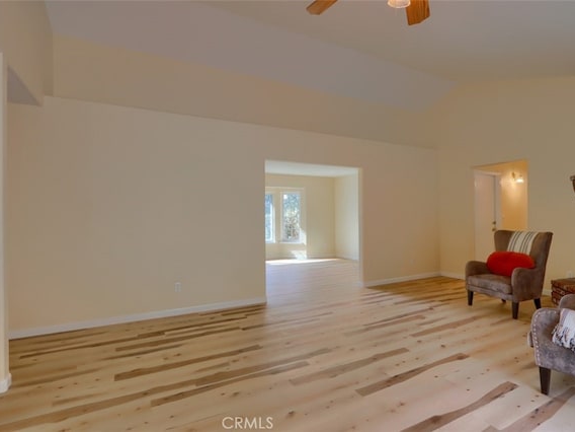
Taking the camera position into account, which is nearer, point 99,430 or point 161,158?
point 99,430

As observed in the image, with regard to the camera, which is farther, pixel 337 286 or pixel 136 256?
pixel 337 286

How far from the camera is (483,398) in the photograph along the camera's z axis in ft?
6.80

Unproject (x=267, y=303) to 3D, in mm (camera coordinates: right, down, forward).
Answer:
(-285, 1269, 4340)

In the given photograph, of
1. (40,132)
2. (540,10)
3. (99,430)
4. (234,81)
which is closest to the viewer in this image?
(99,430)

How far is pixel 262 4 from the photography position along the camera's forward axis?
3044 millimetres

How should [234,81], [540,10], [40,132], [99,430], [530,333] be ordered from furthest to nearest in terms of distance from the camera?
1. [234,81]
2. [40,132]
3. [540,10]
4. [530,333]
5. [99,430]

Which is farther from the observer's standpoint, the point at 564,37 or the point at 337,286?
the point at 337,286

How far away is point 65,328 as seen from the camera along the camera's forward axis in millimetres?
3340

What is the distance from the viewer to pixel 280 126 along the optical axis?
4586 mm

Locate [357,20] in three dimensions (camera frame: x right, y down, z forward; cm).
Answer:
(75, -208, 321)

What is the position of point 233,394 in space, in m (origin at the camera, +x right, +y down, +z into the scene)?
(-0.39, 1.27, 2.13)

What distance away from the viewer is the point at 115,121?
3571mm

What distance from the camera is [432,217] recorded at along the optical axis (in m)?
6.11

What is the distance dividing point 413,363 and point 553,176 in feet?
13.0

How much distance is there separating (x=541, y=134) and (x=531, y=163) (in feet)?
1.48

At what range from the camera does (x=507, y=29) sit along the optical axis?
120 inches

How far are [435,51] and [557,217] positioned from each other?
3.07 meters

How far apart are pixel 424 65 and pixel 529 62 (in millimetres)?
1238

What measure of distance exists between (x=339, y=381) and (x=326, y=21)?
352 centimetres

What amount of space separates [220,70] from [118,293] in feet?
10.0

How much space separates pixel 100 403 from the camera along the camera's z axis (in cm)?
205

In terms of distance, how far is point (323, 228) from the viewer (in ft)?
29.5
